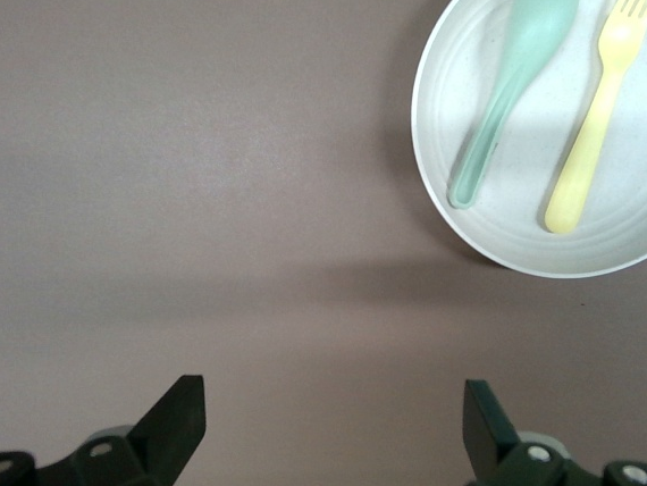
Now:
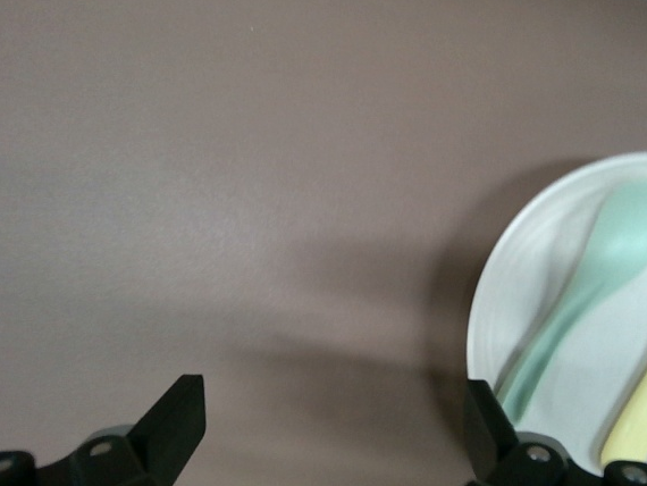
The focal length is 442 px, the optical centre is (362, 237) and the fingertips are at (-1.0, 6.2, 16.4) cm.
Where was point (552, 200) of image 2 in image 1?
[469, 3]
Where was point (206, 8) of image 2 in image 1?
out of view
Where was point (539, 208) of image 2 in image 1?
[458, 13]
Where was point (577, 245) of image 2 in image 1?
[501, 41]
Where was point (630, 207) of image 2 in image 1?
out of view
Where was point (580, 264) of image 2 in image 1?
[504, 58]
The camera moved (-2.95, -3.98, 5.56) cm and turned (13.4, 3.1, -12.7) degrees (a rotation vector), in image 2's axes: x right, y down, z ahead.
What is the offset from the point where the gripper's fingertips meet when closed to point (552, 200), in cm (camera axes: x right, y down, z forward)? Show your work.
Match in image 1: (469, 3)
Lens distortion: small
Corrected for the turn = (469, 3) rotated by (-13.4, -3.1, 12.7) degrees = (470, 147)
Parallax in x = 470 - 552 = -82 px
Pixels from centre = 470 - 362 = 108 px
Depth = (focal length * move right - pixels from centre * move ahead) / parallax = (442 * (-2.95) - 108 * 5.56) / (-82) = (-1303.9 - 600.48) / (-82) = -1904.38 / (-82) = 23.2 cm
Right of the camera = (x - centre x) * depth / focal length = (552 - 362) * 23.2 / 442 = 10.0 cm
Down from the camera = (y - centre y) * depth / focal length = (200 - 237) * 23.2 / 442 = -1.9 cm
From the fingertips = (right, down, depth) - fingertips = (10.0, -1.9, 23.2) - (-1.0, 6.2, 16.4) = (11.0, -8.1, 6.8) cm
Between the fingers? no
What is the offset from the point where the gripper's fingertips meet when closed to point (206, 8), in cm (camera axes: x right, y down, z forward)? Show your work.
Match in image 1: out of view, so can't triangulate
Depth by eye: about 24.5 cm
Right of the camera: about -8.8 cm
Down from the camera: about -12.9 cm
From the fingertips = (right, down, depth) - fingertips = (-8.8, -12.9, 24.5) - (-1.0, 6.2, 16.4) = (-7.8, -19.1, 8.1) cm
Between the fingers? no
